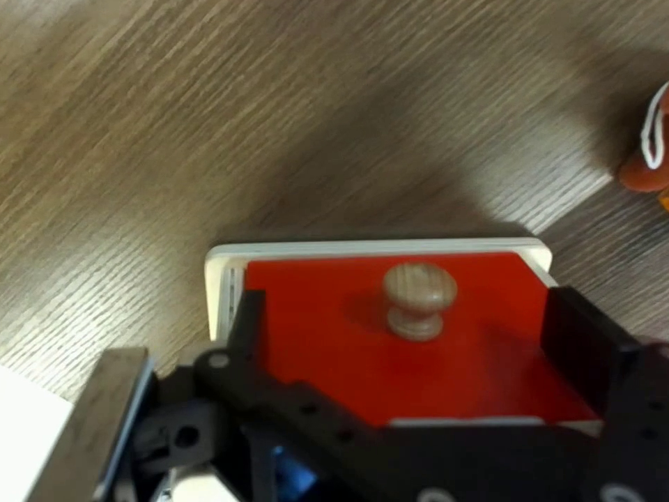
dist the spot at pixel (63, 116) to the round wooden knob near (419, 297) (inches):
5.4
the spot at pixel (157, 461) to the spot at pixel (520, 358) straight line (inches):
4.3
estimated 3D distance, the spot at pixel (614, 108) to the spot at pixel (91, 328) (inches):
9.2
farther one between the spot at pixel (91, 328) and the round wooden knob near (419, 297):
spot at pixel (91, 328)
